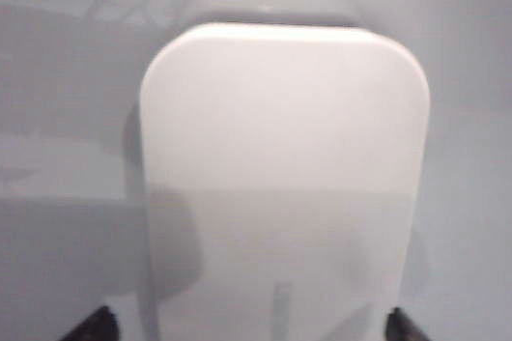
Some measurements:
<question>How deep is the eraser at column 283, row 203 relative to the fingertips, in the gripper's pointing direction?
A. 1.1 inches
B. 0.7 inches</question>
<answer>B</answer>
